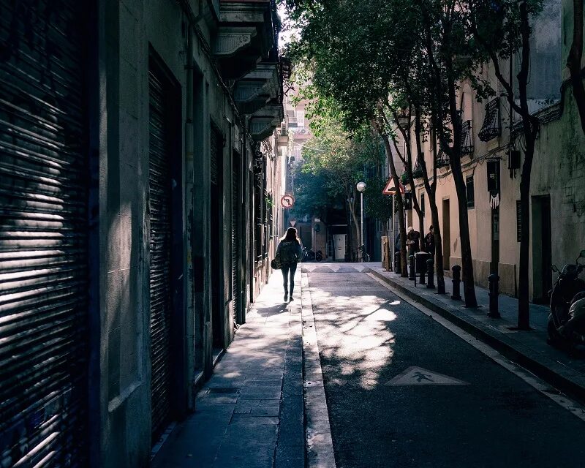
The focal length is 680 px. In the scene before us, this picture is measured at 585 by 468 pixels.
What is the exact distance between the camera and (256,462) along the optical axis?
16.7ft

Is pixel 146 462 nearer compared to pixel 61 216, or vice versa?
pixel 61 216

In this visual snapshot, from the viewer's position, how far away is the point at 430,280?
19.9m

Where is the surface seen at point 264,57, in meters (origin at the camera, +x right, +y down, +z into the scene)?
(-0.46, -2.91, 11.24)

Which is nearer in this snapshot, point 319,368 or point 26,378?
point 26,378

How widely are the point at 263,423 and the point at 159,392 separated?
1.03 metres

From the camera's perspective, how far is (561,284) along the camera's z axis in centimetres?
980

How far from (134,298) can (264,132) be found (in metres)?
12.3

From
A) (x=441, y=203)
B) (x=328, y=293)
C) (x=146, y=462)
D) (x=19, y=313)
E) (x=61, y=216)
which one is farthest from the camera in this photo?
(x=441, y=203)

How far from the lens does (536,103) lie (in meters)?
16.7

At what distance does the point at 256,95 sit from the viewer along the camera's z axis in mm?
11922

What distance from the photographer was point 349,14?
1745 cm

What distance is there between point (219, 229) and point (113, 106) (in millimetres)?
5564

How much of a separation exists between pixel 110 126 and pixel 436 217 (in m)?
16.0

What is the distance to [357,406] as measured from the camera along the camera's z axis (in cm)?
703

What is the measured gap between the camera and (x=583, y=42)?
1237cm

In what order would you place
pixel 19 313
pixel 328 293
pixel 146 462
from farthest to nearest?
1. pixel 328 293
2. pixel 146 462
3. pixel 19 313

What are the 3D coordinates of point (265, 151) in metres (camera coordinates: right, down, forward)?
(-0.88, -2.74, 22.50)

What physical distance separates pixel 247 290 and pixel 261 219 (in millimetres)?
4901

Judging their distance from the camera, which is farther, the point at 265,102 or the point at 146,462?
the point at 265,102

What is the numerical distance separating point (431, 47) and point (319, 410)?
10.9 m

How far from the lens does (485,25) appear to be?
12.7 metres

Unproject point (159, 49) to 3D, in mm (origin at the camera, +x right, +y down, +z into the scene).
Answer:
(-1062, -1470, 5426)
